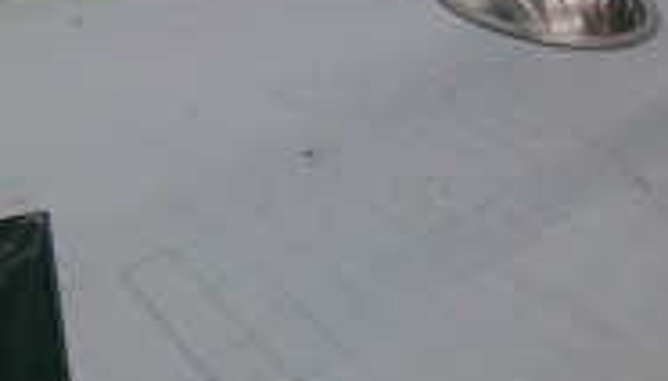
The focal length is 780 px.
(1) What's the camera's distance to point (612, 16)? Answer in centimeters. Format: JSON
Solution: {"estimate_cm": 47.6}
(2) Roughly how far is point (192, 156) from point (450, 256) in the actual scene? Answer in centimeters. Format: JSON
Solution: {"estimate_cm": 11.4}
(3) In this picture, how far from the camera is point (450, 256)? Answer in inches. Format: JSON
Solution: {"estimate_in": 11.4}
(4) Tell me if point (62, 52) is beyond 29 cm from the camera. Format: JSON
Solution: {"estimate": true}
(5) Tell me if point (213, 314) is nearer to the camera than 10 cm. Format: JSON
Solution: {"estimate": false}
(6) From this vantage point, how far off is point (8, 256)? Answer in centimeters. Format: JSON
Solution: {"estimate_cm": 7.9}
